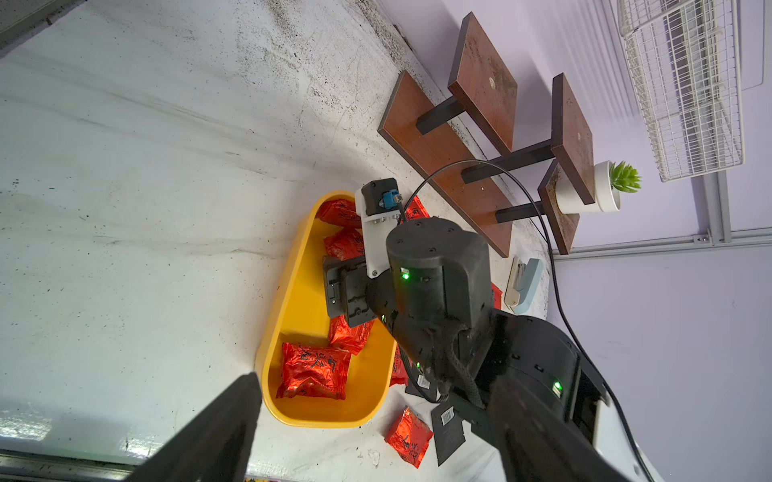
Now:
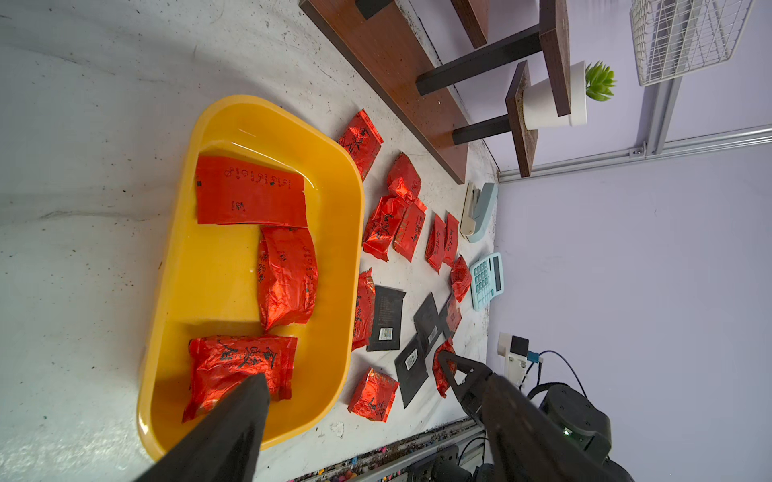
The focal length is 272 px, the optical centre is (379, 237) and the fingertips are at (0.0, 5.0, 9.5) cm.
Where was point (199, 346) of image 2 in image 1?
[287, 348]
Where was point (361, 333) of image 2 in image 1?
[401, 371]
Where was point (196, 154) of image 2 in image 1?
[311, 223]
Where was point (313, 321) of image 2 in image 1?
[364, 350]
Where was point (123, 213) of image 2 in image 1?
[265, 253]
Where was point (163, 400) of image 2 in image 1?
[270, 380]
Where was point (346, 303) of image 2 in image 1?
[389, 340]
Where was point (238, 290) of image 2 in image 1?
[319, 314]
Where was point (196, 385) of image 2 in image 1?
[284, 374]
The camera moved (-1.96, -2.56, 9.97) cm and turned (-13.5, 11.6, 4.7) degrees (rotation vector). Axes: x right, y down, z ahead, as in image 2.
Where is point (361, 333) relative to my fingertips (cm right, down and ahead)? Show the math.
In image 1: (401, 371)
Lens distortion: small, but non-square pixels can throw off triangulation
Estimated depth: about 35.1 cm
Right of the camera: about -2.3 cm
Down from the camera: about 11.6 cm
Offset = (right, down, depth) - fingertips = (-2.3, 11.6, 35.1) - (0.0, 5.0, 9.5) = (-2.3, 6.6, 25.6) cm
Between the fingers? no
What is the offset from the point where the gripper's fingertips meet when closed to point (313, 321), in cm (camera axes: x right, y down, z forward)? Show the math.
In image 1: (364, 350)
Lens distortion: small, but non-square pixels can throw off triangulation
Estimated depth: about 29.9 cm
Right of the camera: about -7.2 cm
Down from the camera: about 8.7 cm
Offset = (right, down, depth) - fingertips = (-7.2, 8.7, 29.9) - (0.0, 5.0, 9.5) = (-7.2, 3.7, 20.4) cm
Between the fingers? no
